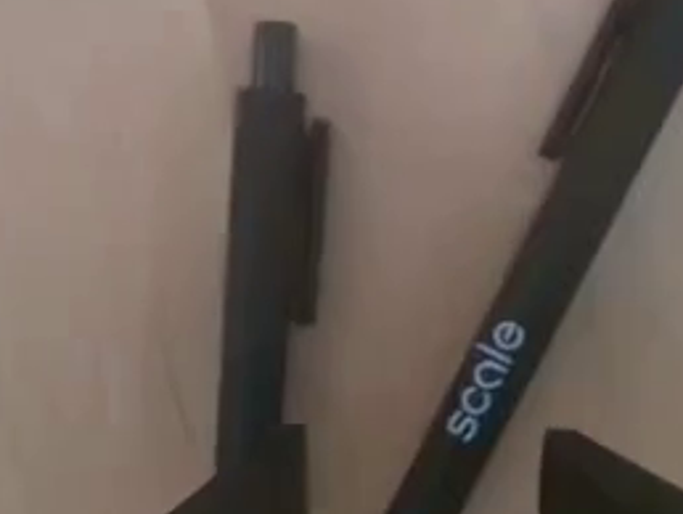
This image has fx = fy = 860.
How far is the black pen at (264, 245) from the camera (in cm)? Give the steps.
Actual size ~ 1.3 cm
Edge pixels: (229, 243), (319, 249)
Size in pixels = sqrt((319 - 229)**2 + (249 - 243)**2) = 90 px
Depth = focal length * actual size / size in pixels = 860 * 1.3 / 90 = 12.4 cm
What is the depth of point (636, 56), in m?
0.119
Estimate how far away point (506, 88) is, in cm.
12.5
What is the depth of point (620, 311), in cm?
12.8
